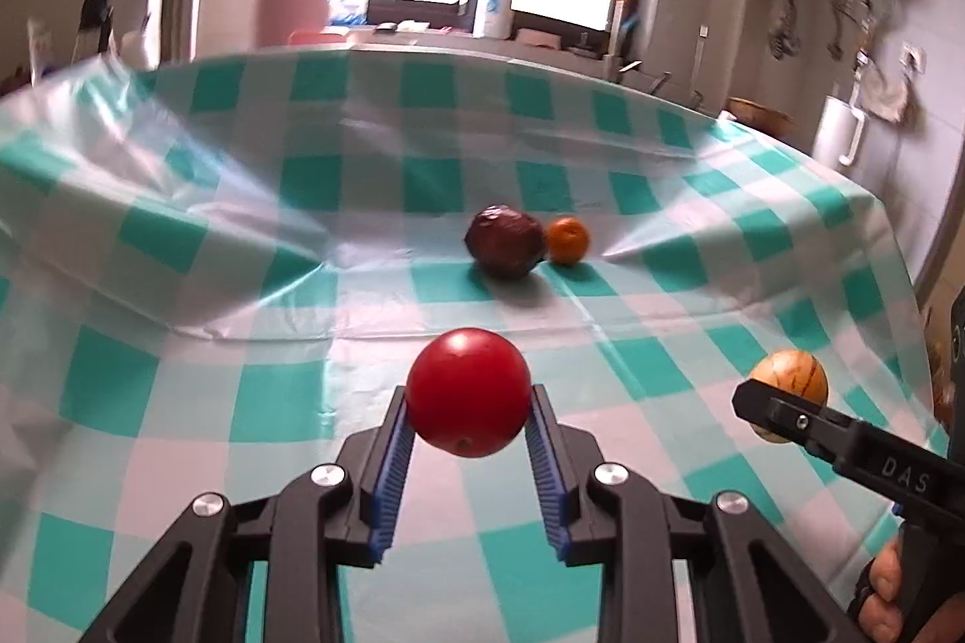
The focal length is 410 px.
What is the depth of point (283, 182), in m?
0.329
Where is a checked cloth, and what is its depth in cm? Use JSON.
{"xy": [142, 366], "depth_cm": 18.2}
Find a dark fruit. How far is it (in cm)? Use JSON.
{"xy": [504, 243], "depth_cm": 31.0}
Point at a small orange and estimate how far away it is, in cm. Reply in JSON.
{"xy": [568, 241], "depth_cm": 35.0}
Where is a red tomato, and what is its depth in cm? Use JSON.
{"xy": [468, 393], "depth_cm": 10.1}
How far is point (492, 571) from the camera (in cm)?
13.9
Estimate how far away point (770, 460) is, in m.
0.192
